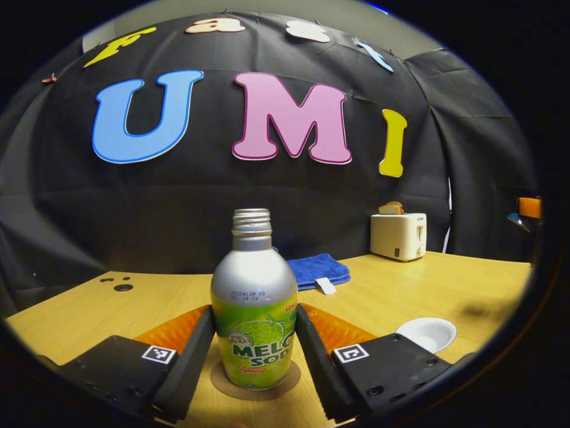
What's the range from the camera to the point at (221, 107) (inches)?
12.8

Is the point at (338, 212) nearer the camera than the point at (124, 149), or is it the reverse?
point at (124, 149)

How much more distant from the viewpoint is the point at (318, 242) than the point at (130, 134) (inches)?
8.2

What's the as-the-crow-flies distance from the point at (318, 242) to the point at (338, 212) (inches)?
4.1

